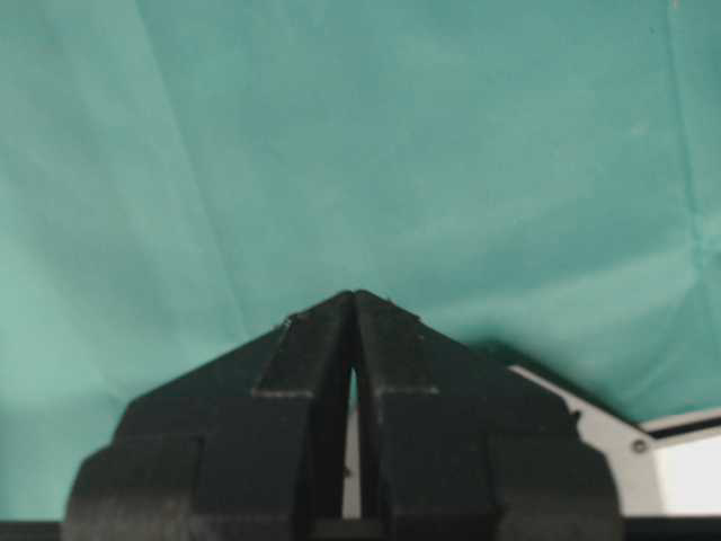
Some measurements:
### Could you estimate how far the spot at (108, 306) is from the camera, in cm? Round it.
40 cm.

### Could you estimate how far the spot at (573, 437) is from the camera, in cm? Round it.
8 cm.

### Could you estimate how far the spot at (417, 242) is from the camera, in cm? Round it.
38 cm.

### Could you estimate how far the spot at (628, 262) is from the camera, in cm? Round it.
38 cm.

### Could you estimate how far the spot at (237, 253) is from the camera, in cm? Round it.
39 cm.

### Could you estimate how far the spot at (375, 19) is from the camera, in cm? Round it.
35 cm.

